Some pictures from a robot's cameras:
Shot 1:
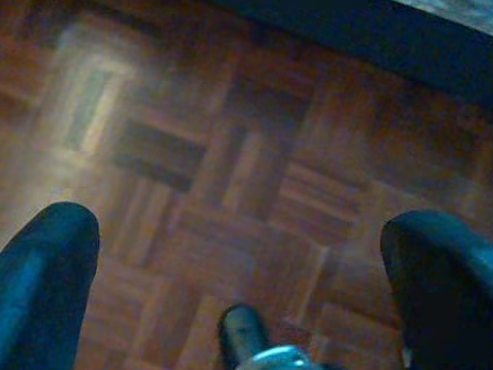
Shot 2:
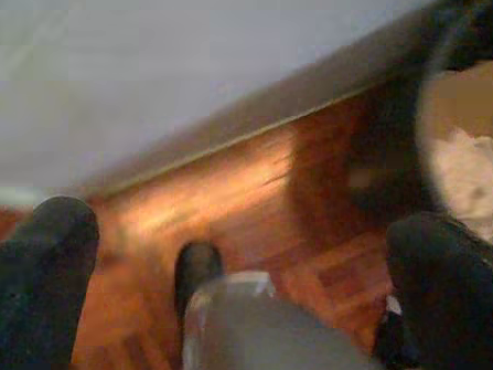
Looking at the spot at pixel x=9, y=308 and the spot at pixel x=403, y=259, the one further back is the spot at pixel x=403, y=259.
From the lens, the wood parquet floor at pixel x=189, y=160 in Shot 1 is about 0.667 m away.
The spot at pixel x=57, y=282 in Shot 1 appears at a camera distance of 0.069 m.
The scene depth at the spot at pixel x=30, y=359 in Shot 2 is 0.061 m.
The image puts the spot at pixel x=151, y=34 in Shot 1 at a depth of 0.668 m.
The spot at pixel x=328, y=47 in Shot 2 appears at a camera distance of 0.433 m.
